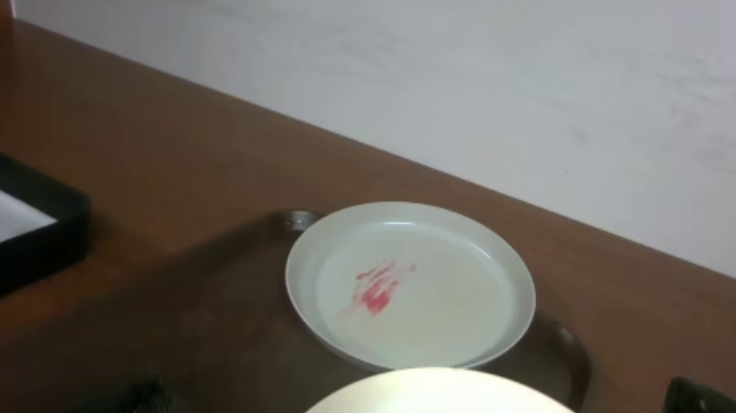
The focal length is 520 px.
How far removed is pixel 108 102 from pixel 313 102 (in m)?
0.26

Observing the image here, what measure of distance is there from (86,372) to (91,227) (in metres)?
0.17

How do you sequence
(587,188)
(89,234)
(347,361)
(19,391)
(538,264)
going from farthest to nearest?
1. (587,188)
2. (538,264)
3. (89,234)
4. (347,361)
5. (19,391)

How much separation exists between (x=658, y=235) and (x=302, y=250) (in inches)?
16.08

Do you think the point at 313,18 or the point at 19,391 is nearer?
the point at 19,391

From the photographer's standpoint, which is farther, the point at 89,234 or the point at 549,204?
the point at 549,204

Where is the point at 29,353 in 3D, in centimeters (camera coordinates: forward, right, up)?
(31.7, -19.8, -8.6)

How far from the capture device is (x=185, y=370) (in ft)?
1.06

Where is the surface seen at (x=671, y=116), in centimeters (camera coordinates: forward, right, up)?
(51.4, 31.9, 9.5)

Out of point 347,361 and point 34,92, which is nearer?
point 347,361

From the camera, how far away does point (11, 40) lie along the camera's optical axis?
859 mm

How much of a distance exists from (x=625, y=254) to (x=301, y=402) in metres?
0.41

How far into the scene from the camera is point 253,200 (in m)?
0.53

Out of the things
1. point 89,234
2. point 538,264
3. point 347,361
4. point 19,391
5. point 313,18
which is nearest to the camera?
point 19,391

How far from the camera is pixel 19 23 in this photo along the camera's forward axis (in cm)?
96.0

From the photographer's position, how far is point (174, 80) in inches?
32.20

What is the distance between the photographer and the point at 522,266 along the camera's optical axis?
0.44 meters

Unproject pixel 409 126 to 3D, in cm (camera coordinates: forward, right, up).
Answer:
(66.3, 5.5, 10.3)

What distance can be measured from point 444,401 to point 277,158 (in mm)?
388

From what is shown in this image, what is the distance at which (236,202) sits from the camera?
0.52 metres

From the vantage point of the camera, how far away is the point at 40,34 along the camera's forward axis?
35.92 inches

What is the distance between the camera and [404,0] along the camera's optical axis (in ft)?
1.99

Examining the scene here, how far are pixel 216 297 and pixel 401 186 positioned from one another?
0.935ft
